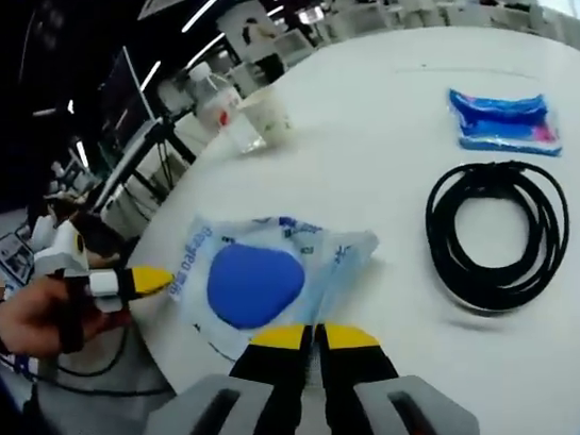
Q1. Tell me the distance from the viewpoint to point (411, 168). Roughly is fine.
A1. Roughly 0.18 m from the viewpoint.

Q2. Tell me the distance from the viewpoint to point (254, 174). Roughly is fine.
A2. Roughly 0.32 m from the viewpoint.

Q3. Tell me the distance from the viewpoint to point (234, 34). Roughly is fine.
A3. Roughly 3.26 m from the viewpoint.

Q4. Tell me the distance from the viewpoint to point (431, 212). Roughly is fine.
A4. Roughly 0.13 m from the viewpoint.

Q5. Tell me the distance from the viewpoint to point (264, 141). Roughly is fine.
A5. Roughly 0.34 m from the viewpoint.

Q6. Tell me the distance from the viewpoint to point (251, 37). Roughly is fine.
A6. Roughly 2.31 m from the viewpoint.

